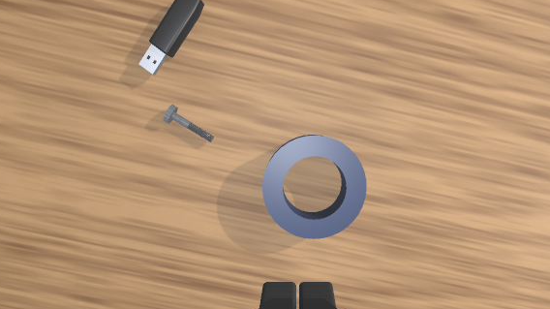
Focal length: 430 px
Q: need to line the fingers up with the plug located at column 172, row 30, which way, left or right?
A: left
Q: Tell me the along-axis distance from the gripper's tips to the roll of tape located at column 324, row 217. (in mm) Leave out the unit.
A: 106
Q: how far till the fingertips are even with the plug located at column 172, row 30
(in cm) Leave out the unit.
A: 11.9
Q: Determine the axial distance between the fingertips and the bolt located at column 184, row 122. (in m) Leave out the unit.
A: 0.120
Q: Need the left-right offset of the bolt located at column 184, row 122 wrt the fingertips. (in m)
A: left: 0.057
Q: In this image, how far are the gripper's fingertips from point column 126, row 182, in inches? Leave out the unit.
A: 6.0
